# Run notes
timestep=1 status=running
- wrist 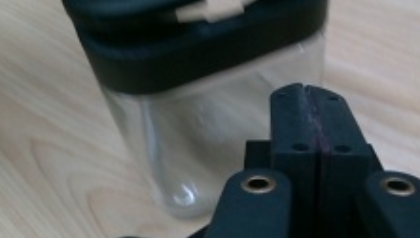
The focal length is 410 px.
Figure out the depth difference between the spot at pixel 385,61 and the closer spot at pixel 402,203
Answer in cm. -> 14.1
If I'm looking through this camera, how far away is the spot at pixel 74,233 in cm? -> 16.6
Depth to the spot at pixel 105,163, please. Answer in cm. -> 18.8
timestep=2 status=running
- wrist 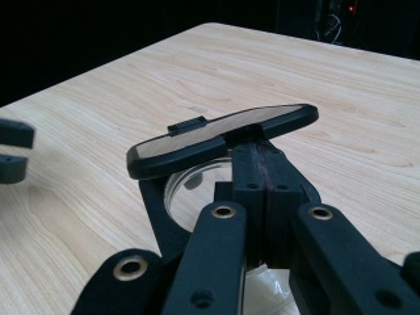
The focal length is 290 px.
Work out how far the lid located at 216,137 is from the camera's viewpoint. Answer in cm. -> 11.4
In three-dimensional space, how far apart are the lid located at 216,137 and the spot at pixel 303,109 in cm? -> 4.3
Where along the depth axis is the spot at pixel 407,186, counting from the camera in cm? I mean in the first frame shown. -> 6.9
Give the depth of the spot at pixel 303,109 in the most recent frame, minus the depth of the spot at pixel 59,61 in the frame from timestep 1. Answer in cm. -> -12.1
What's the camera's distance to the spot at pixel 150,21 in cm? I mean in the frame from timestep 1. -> 10.5
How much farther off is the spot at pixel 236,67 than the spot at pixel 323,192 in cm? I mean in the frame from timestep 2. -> 19.7
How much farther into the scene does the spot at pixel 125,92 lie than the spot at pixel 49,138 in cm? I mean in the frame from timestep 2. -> 6.7
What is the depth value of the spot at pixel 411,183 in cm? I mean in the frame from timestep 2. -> 22.4
